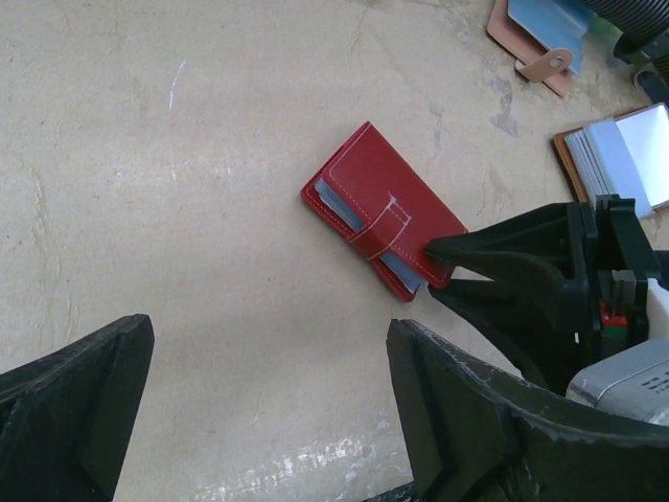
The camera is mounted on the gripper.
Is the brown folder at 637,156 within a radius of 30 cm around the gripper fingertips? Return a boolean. false
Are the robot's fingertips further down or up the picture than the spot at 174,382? up
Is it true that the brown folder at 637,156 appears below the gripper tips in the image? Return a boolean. false
